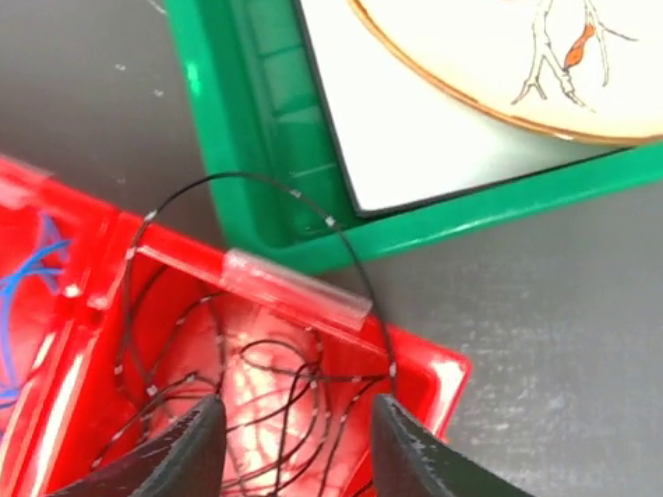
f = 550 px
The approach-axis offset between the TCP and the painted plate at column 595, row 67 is 4.9 inches.
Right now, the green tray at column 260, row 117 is 5.4 inches from the gripper tips.
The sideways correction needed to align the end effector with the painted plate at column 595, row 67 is 4.4 inches right.
